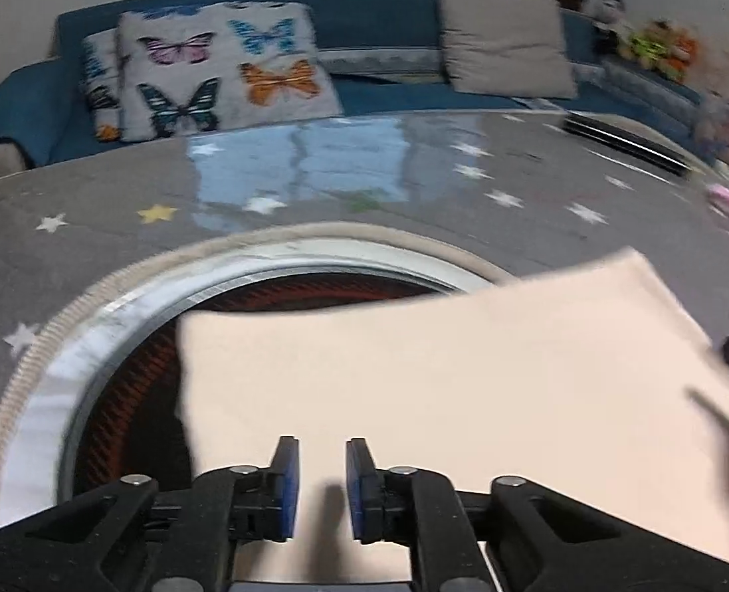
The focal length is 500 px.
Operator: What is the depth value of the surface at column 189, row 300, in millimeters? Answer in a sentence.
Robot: Seen from the camera, the surface at column 189, row 300 lies at a depth of 260 millimeters.
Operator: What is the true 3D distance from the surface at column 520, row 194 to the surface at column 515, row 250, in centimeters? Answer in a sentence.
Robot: The real-world distance between the surface at column 520, row 194 and the surface at column 515, row 250 is approximately 8.8 centimeters.
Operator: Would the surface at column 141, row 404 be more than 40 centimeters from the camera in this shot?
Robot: No
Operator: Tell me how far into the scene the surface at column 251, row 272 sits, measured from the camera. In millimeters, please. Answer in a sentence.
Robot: Along the camera's viewing axis, the surface at column 251, row 272 is 282 millimeters out.
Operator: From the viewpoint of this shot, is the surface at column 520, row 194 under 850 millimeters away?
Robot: Yes
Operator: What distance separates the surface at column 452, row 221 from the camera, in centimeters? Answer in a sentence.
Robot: Measured from the camera, the surface at column 452, row 221 is 34.0 centimeters away.
